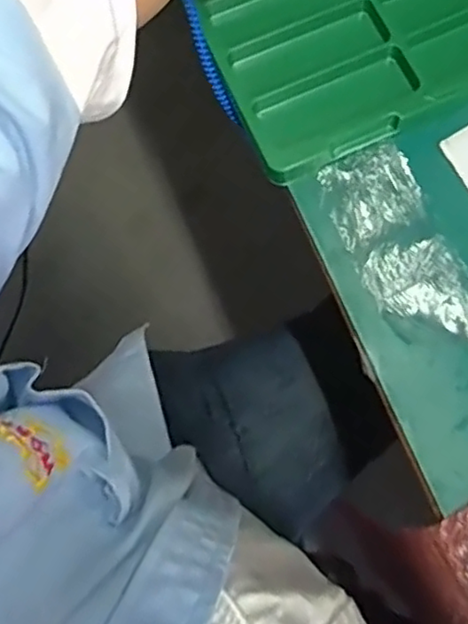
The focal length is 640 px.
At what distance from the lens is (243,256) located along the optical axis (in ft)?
3.297

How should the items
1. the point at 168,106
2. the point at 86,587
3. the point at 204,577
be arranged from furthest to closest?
the point at 168,106
the point at 204,577
the point at 86,587

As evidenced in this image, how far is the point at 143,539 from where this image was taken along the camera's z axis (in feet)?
0.832

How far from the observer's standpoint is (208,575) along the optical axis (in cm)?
25.9

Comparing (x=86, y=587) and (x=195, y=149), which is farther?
(x=195, y=149)

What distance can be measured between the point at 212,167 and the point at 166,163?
0.071 m

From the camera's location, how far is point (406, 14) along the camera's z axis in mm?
411

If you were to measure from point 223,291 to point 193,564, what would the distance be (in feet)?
2.560

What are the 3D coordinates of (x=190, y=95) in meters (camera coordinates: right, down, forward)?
(-0.065, -0.318, 0.907)

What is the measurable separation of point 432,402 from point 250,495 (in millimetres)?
217

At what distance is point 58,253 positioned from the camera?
0.938m

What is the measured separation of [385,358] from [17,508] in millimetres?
241

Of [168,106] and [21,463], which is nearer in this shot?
[21,463]

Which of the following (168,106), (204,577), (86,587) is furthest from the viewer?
(168,106)

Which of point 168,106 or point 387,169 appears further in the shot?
point 168,106

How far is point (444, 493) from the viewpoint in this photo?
392 mm

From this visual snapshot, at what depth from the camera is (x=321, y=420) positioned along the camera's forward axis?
0.577m

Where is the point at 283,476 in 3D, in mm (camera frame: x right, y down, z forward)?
(43, 131, 576)

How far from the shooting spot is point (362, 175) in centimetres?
41.5

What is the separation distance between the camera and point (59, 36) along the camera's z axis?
27.1 centimetres

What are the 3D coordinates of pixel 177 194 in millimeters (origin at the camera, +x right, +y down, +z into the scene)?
(-88, -189, 1011)

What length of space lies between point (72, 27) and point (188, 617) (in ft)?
0.758

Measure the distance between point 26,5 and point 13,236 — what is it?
9.7 cm
